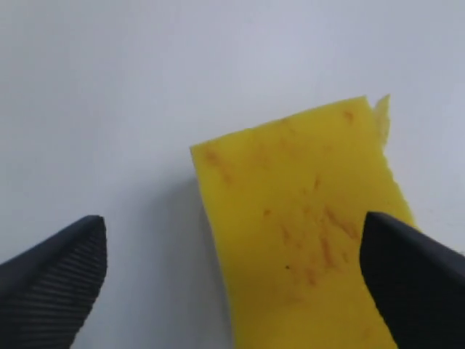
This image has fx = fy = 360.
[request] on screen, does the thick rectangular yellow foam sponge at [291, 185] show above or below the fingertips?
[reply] The thick rectangular yellow foam sponge at [291, 185] appears above the fingertips in the picture.
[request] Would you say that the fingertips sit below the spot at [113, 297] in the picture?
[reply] No.
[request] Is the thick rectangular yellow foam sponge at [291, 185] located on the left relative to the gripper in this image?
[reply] No.
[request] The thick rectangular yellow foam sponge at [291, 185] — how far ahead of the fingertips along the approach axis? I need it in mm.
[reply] The thick rectangular yellow foam sponge at [291, 185]: 58 mm.
